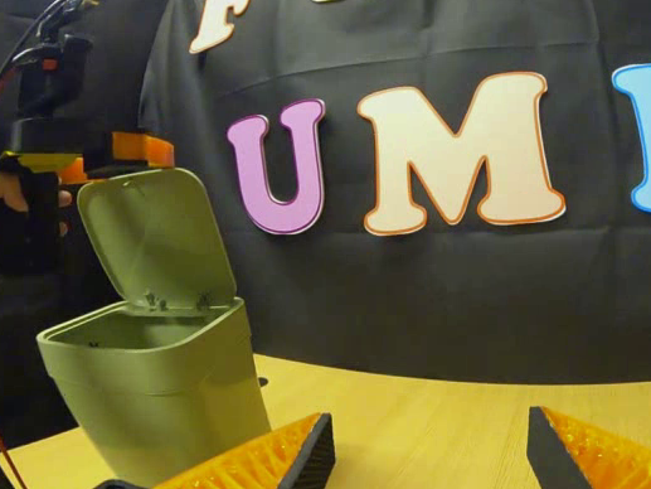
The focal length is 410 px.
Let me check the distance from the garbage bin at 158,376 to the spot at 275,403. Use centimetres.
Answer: ~44.5 centimetres
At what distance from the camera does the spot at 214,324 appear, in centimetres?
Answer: Roughly 39.6 centimetres from the viewpoint.
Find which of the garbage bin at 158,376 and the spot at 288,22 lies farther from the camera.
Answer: The spot at 288,22 is farther.
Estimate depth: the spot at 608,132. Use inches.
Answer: That's 20.1 inches.
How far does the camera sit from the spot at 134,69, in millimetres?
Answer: The spot at 134,69 sits about 1002 millimetres away.
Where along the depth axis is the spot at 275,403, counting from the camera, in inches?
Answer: The camera is 27.4 inches from the spot at 275,403.
